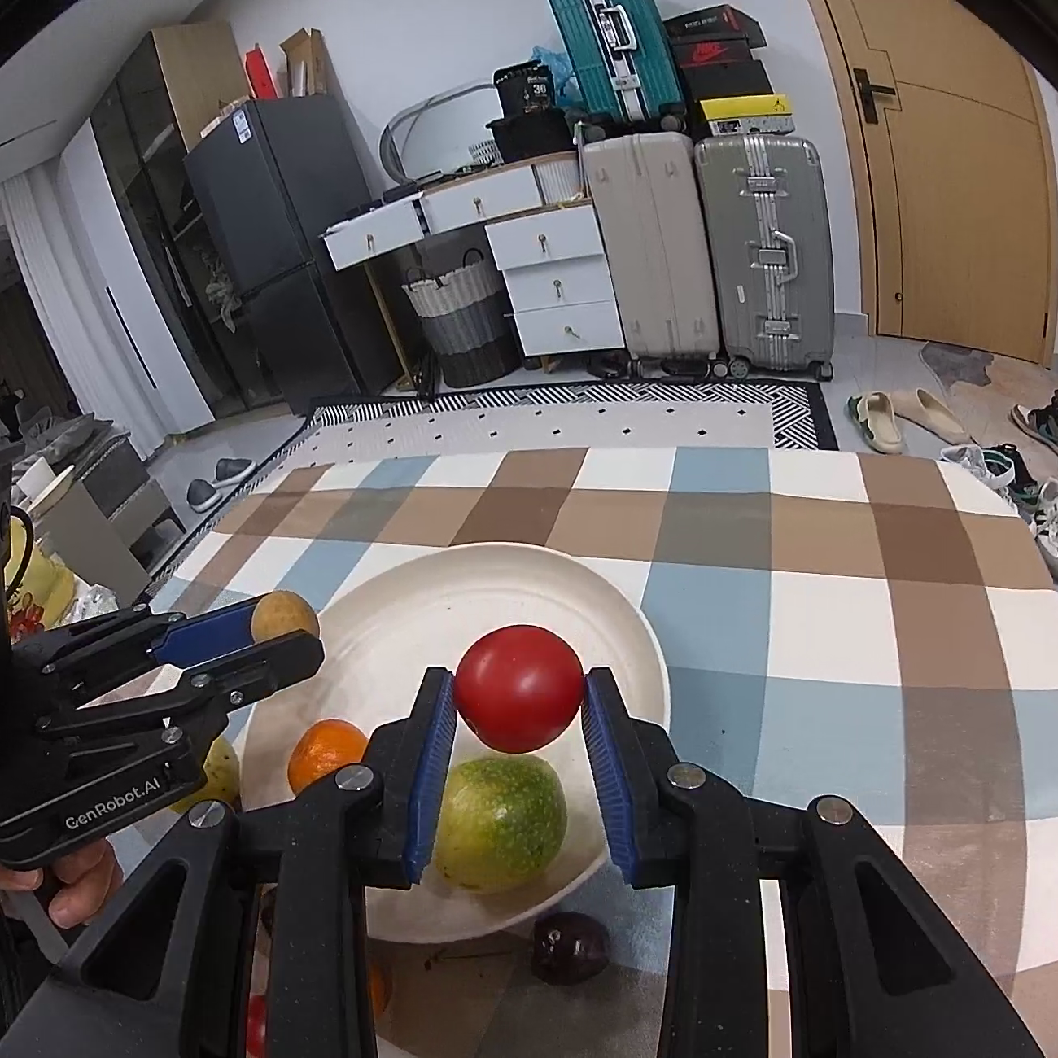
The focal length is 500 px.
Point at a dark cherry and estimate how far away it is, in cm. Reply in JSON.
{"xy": [571, 945], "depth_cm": 12.2}
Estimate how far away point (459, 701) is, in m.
0.115
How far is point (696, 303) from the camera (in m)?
1.237
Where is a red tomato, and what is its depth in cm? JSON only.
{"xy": [518, 686], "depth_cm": 10.9}
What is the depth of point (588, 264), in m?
1.277
